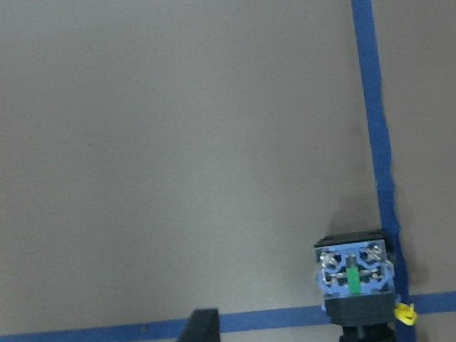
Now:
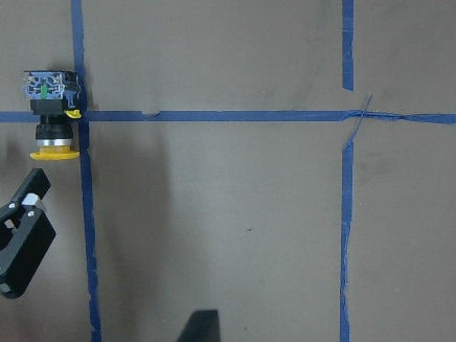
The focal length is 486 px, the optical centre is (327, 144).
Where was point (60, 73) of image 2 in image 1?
[379, 242]
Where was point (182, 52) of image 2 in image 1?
out of view
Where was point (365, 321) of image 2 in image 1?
out of view
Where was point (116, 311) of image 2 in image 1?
out of view
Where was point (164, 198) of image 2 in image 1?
out of view
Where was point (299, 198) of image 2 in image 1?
out of view
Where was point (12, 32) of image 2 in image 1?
[266, 172]
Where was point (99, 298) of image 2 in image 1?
out of view
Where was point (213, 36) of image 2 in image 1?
out of view
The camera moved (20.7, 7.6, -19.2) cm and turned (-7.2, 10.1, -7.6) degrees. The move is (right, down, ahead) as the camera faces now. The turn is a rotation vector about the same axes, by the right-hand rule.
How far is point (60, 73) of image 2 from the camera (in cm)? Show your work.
In image 1: (379, 242)
Lens distortion: small
With the camera's turn undone = (379, 242) rotated by (7.2, -10.1, 7.6) degrees = (284, 180)
Disparity in x = 284 - 60 = 224 px
Pixels from centre = 284 - 327 = -43 px
Depth = (focal length * move right - pixels from centre * move ahead) / disparity = (486 * 20.7 - (-43) * (-19.2)) / 224 = (10060.2 - 825.6) / 224 = 9234.6 / 224 = 41.2 cm
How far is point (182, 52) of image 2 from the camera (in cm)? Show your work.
In image 1: out of view, so can't triangulate
Estimated depth ≈ 43.4 cm
